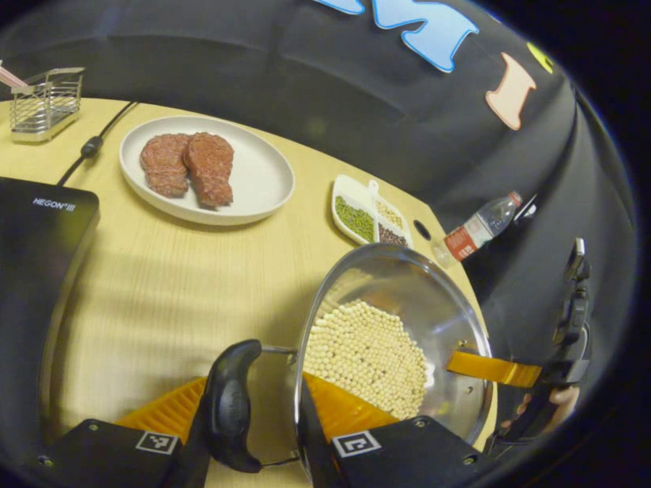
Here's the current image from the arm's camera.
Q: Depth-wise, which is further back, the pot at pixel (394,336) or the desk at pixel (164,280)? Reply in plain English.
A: Given the pot at pixel (394,336) and the desk at pixel (164,280), the farther one from the lens is the pot.
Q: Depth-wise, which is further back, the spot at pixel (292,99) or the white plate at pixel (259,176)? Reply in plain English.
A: Given the spot at pixel (292,99) and the white plate at pixel (259,176), the farther one from the lens is the spot at pixel (292,99).
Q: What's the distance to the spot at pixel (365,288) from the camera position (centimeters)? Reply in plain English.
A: The estimated depth of the spot at pixel (365,288) from the camera is 24.3 centimeters.
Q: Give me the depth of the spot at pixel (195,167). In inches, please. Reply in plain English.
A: Looking through the camera, the spot at pixel (195,167) is about 8.8 inches away.
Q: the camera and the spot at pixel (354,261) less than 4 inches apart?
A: No
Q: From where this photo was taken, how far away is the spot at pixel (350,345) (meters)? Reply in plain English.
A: From the viewpoint of this photo, the spot at pixel (350,345) is 0.215 meters away.
